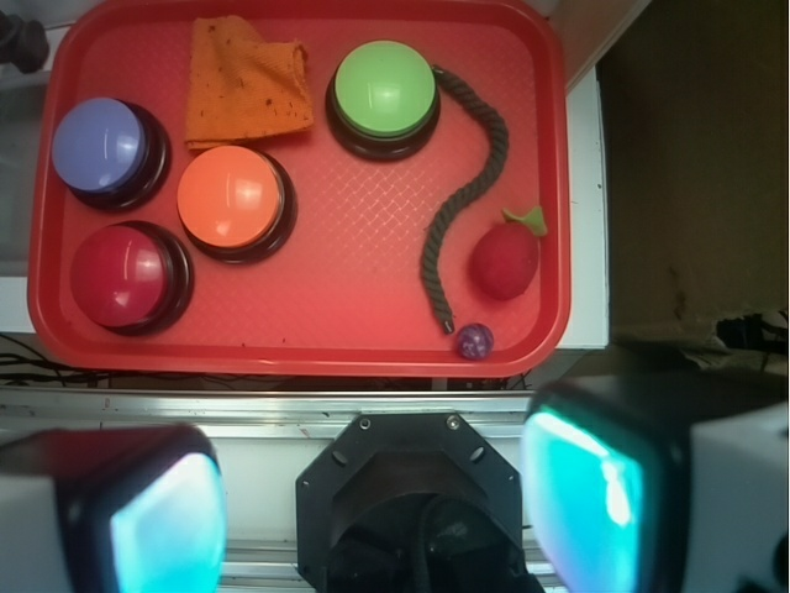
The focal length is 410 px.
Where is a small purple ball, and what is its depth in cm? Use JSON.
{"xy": [475, 342], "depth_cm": 28.1}
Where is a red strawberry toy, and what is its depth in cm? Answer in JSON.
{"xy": [507, 257], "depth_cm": 26.9}
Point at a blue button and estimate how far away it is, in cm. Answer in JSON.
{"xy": [103, 148], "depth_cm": 26.9}
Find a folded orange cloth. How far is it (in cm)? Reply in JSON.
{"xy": [245, 83], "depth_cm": 27.2}
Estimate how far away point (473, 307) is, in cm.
30.0
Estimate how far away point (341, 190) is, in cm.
30.1
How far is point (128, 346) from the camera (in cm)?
29.1
